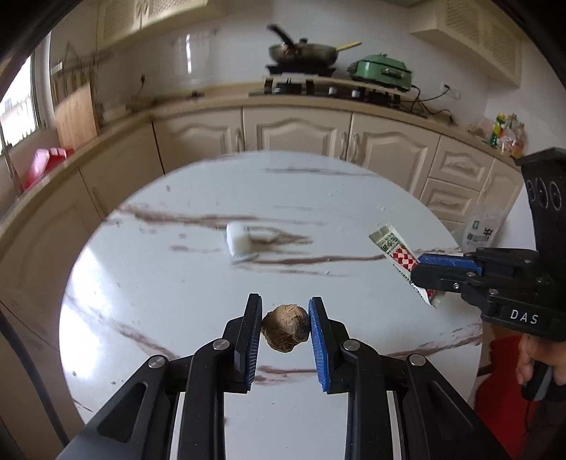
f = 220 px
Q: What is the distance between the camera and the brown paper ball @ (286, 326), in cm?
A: 11
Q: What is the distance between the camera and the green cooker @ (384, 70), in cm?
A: 55
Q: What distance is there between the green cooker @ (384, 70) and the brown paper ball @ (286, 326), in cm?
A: 89
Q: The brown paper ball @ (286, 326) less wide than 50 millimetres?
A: Yes.
